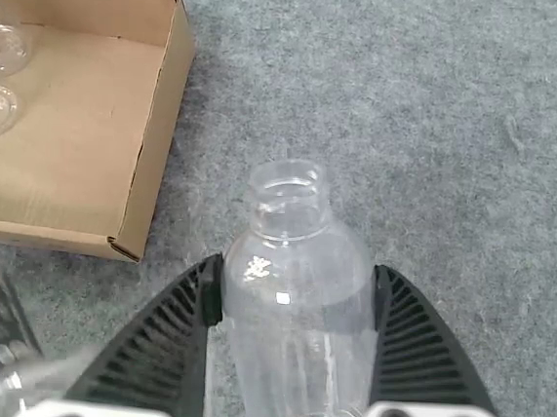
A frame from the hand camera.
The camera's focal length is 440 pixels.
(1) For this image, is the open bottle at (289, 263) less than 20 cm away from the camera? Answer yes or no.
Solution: Yes
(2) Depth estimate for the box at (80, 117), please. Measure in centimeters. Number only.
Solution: 29.5
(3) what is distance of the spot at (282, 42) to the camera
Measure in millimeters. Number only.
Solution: 320
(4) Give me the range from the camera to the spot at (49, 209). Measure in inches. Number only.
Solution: 10.8
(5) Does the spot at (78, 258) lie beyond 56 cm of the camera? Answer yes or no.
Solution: No
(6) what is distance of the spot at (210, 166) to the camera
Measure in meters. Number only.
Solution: 0.287
